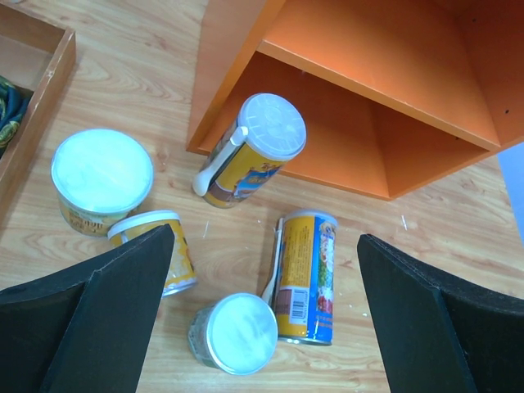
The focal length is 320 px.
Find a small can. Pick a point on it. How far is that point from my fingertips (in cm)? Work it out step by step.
Where the fingertips would meet: at (265, 239), depth: about 14.9 cm
Small can: at (303, 299), depth: about 33.0 cm
Ahead = object depth - fingertip depth = 33.0 - 14.9 = 18.1 cm
Right of the fingertips: about 3.8 cm
Down from the fingertips: about 8.5 cm
Total distance = sqrt(ahead^2 + right^2 + down^2) = sqrt(18.1^2 + 3.8^2 + 8.5^2) = 20.4 cm
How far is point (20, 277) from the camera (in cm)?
27.5
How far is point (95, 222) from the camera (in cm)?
26.8
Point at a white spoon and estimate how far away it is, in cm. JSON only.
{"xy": [201, 182], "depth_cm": 34.6}
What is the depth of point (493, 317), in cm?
6.1
